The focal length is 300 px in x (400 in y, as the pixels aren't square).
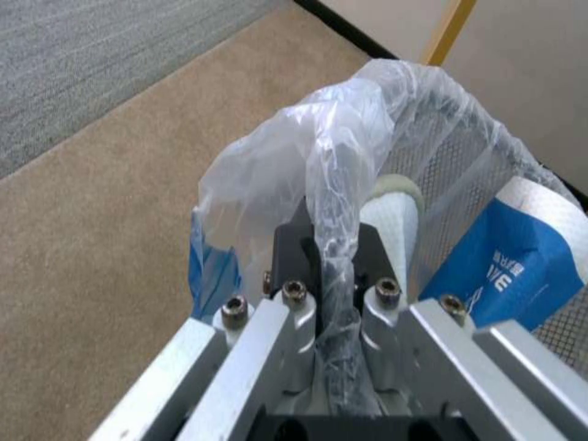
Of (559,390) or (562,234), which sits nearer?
(559,390)

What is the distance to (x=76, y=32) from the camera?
2.426 ft

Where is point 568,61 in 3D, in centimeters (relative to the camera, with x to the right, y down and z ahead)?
(94.0, -41.1, 103.1)

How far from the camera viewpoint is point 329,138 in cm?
10.8

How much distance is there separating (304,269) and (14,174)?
0.620 m

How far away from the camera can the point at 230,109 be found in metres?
0.779

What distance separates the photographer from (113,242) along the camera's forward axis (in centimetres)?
49.6

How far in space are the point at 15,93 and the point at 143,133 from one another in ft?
0.786

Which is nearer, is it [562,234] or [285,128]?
[285,128]

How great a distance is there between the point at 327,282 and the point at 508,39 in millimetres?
1330

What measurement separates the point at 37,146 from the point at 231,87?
0.448m

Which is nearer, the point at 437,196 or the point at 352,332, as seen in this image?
the point at 352,332

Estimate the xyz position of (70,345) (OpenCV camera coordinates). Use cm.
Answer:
(-30.6, 12.7, 40.5)

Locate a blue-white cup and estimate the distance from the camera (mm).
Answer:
[514,269], 163 mm

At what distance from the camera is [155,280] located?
0.489 m

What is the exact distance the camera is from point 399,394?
94 millimetres

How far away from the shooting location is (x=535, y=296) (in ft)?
0.527

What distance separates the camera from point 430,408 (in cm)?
7.7
